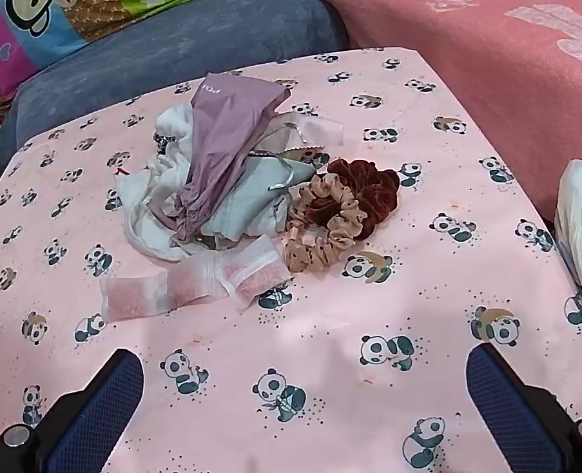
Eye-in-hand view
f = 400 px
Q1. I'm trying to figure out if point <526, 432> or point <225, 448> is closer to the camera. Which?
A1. point <526, 432>

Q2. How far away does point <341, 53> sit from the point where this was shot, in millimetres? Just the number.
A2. 524

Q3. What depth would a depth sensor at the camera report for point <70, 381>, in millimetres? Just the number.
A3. 264

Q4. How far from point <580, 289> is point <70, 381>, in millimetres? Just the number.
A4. 397

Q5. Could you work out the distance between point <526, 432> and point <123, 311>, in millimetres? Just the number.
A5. 295

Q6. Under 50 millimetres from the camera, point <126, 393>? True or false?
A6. False.

